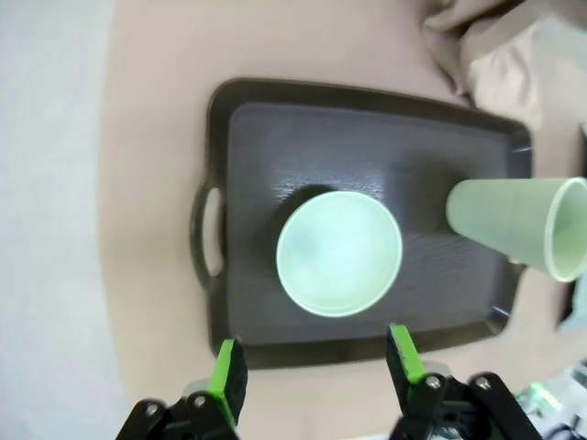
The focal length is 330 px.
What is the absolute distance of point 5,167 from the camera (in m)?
0.242

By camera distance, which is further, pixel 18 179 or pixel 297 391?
pixel 297 391

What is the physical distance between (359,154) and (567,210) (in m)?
0.222

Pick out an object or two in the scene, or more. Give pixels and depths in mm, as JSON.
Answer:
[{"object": "pale green bowl", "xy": [339, 252], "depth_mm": 322}]

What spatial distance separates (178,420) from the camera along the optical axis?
0.276 ft

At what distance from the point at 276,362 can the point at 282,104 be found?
26.8cm

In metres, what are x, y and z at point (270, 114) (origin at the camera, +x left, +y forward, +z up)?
(0.017, 0.306, 0.108)

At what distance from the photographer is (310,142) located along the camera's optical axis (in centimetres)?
32.3

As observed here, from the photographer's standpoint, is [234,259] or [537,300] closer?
[234,259]

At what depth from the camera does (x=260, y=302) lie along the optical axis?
1.116 feet

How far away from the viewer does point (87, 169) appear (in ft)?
0.885

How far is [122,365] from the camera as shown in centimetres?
31.2

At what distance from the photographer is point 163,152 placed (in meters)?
0.288

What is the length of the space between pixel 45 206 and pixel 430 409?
34.0 cm

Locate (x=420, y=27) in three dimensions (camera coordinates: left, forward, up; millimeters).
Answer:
(-163, 337, 245)

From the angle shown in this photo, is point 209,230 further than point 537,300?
No

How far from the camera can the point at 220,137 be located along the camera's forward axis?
0.299 m

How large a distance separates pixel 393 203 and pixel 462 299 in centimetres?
19.5
